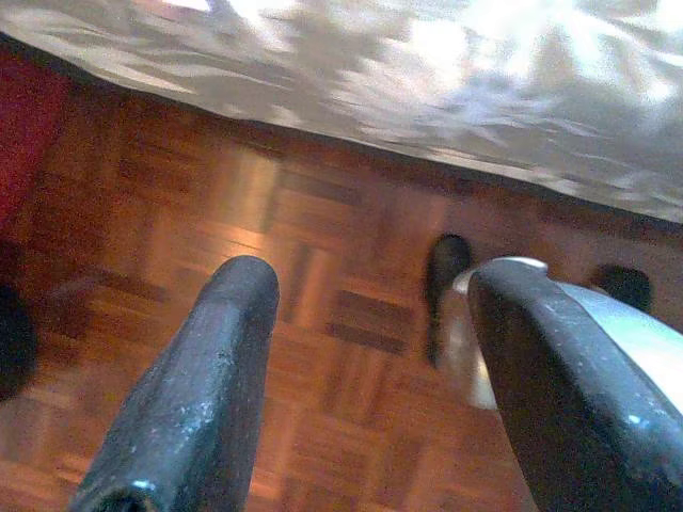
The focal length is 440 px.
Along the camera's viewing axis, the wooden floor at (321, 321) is 68.4 centimetres out.
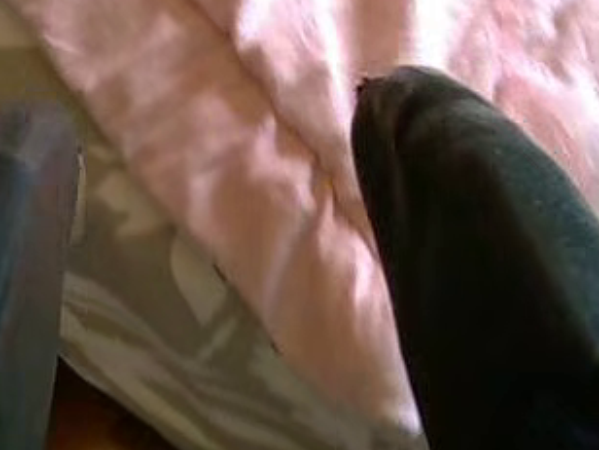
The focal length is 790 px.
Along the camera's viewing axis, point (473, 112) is 8.1 centimetres out.
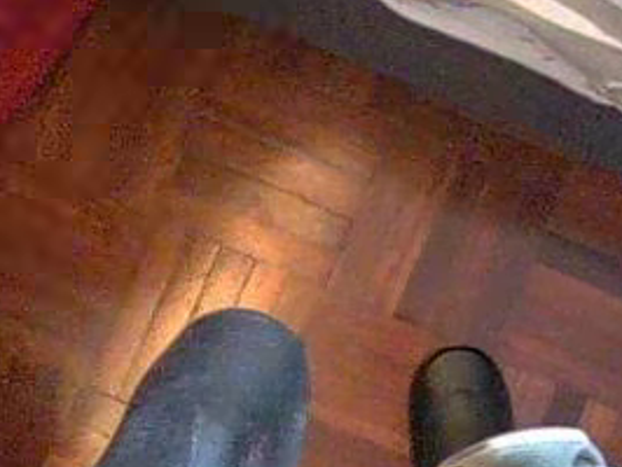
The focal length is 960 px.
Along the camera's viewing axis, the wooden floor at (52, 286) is 68.6 centimetres out.
